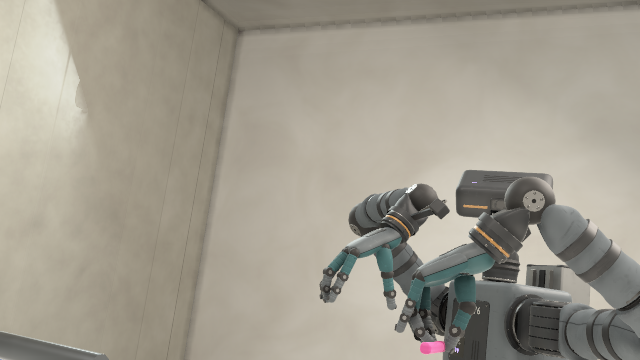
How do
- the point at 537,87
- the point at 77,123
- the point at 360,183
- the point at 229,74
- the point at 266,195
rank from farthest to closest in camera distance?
1. the point at 229,74
2. the point at 266,195
3. the point at 360,183
4. the point at 537,87
5. the point at 77,123

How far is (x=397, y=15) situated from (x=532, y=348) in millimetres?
2444

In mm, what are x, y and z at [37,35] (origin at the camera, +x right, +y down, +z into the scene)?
(-1109, -567, 2405)

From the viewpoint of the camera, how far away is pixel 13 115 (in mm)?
2326

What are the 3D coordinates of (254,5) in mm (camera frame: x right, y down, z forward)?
(-354, -944, 3312)

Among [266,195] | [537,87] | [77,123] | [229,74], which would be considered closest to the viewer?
[77,123]

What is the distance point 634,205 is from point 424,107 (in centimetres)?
105.6

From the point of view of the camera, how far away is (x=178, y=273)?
10.737ft

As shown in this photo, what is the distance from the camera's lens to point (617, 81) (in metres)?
2.736

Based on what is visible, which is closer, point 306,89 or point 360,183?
point 360,183

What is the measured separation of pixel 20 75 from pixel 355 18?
171.2 cm

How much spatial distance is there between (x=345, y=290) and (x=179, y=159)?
1.106 m

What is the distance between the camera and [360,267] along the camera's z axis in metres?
3.045

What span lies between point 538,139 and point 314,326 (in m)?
1.410

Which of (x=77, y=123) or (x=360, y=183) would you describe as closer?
(x=77, y=123)

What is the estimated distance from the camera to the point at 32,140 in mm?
2407

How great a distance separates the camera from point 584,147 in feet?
8.969

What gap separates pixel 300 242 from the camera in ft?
10.533

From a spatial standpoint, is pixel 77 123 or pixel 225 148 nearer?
pixel 77 123

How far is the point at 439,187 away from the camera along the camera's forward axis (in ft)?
9.735

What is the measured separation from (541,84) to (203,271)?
2.018m

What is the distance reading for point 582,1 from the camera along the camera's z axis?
2.812 metres

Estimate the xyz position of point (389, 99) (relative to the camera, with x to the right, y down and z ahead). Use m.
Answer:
(0.360, -0.417, 3.176)
